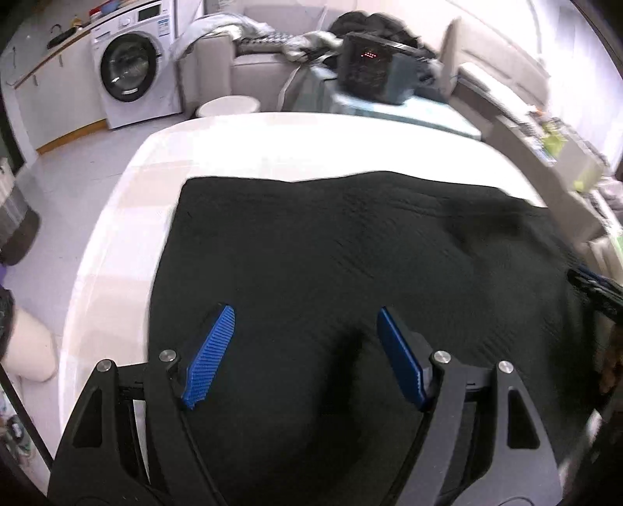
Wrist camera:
(1) Next, the distance between point (368, 421) and point (165, 202). Report lengths in mm. Reply in plain English.
Solution: About 236mm, straight-line.
(2) Is point (368, 421) in excess of 50mm from the lens?
Solution: yep
(3) Tell me which of point (328, 410) and point (165, 202) sits nearer to the lens. Reply in plain English.
Solution: Point (328, 410) is closer to the camera.
(4) Estimate the camera's range to point (357, 229). Report lengths in mm. Reply in plain English.
Solution: Its depth is about 180mm.
(5) ok so point (224, 319) and point (215, 169), which one is further away from the camera in this shot
Reply in plain English.
Solution: The more distant is point (215, 169).
(6) Based on this photo, what's the distance between point (357, 229) and point (300, 240)? Report lengths in mm. Reply in plain English.
Solution: Roughly 44mm in a straight line.
(7) Length of the straight line joining point (328, 410) and point (215, 169)? Report lengths in mm. Reply in plain English.
Solution: ~234mm
